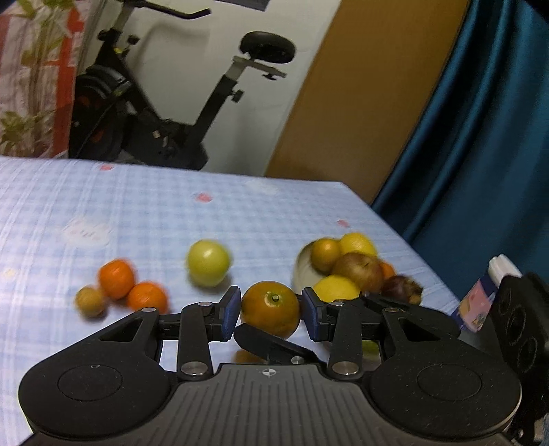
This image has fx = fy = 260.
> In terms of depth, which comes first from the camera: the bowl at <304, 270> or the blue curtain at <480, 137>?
the bowl
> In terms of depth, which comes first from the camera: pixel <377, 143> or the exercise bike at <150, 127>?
pixel <377, 143>
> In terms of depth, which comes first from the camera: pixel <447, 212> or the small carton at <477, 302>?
the small carton at <477, 302>
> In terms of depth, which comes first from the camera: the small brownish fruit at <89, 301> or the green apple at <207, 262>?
the small brownish fruit
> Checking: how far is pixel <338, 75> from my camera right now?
52.6 centimeters
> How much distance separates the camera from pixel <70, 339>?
14.6 centimeters
